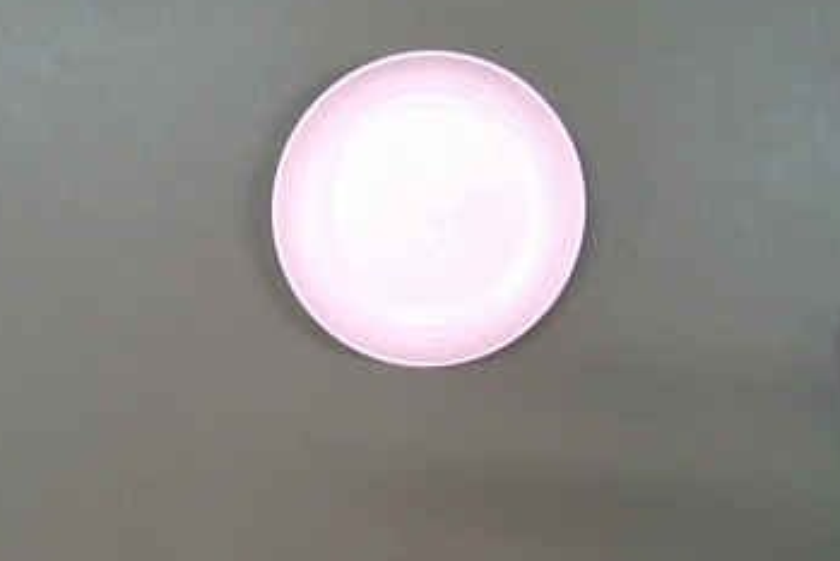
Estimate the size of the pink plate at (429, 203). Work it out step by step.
Real size: about 19.9 cm
Edge pixels: (317, 320), (540, 97)
Size in pixels = sqrt((540 - 317)^2 + (320 - 97)^2) = 315 px
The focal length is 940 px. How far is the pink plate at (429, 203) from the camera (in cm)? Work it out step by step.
Distance = focal length * real size / size in pixels = 940 * 19.9 / 315 = 59.4 cm
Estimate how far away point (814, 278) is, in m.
0.623
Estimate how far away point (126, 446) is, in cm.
64.9
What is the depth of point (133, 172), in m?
0.613
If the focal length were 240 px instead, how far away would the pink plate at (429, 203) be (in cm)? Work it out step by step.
Distance = focal length * real size / size in pixels = 240 * 19.9 / 315 = 15.2 cm
